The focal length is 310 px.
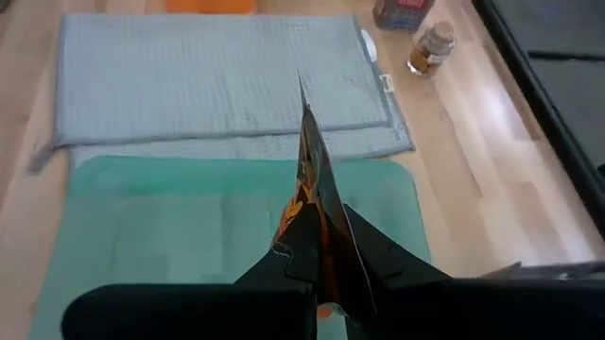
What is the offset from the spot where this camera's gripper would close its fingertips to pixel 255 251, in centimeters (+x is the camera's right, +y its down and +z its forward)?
(-5.1, 5.6, 16.2)

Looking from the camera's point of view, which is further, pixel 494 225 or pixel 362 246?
pixel 494 225

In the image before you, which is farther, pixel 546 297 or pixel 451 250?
pixel 451 250

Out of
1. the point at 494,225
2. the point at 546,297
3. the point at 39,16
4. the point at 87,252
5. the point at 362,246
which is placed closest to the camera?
the point at 546,297

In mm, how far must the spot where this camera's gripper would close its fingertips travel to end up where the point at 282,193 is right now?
193

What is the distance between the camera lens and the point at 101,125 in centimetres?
29.7

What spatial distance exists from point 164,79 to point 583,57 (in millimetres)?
2596

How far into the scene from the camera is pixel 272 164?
12.22 inches

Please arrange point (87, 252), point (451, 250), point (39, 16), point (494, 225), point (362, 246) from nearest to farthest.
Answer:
point (362, 246) < point (87, 252) < point (451, 250) < point (494, 225) < point (39, 16)

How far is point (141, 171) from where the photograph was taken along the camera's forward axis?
28.6cm

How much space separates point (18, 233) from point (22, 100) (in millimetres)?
137

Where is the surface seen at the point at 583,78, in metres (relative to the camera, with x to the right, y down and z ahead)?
(1.703, -0.533, 1.838)

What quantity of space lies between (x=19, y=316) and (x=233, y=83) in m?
0.270

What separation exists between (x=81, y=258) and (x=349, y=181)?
244mm

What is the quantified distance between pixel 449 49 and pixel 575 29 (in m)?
2.517

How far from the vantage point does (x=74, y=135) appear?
288 millimetres

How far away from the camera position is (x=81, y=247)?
0.250 meters

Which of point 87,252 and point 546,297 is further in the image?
point 87,252

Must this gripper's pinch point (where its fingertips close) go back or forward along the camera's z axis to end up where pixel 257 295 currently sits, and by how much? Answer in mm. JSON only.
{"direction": "back", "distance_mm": 74}

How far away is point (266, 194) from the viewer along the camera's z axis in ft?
0.972

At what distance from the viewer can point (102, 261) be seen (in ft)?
0.816

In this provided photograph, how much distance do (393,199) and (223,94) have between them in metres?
0.212

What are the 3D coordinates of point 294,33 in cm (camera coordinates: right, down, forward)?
(-0.9, -17.1, 39.3)

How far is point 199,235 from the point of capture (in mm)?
270

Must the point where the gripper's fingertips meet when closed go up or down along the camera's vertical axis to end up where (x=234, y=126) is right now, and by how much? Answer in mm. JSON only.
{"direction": "up", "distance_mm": 61}

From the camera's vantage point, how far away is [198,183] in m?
0.290

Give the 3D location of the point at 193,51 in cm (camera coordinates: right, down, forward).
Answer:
(-12.5, -13.4, 35.5)
